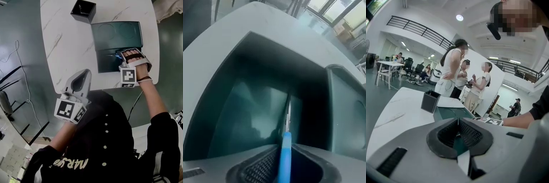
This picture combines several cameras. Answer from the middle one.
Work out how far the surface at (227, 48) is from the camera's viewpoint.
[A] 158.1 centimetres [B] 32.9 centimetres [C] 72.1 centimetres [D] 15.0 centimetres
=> [D] 15.0 centimetres
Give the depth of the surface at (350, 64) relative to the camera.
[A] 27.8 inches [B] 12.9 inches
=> [B] 12.9 inches
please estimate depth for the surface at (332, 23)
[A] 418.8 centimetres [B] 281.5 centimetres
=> [B] 281.5 centimetres
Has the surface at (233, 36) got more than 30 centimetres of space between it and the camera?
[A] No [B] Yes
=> [A] No
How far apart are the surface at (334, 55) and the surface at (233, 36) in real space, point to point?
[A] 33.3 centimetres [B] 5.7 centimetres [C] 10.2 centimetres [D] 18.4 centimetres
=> [A] 33.3 centimetres
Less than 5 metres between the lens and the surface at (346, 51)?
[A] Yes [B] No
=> [A] Yes
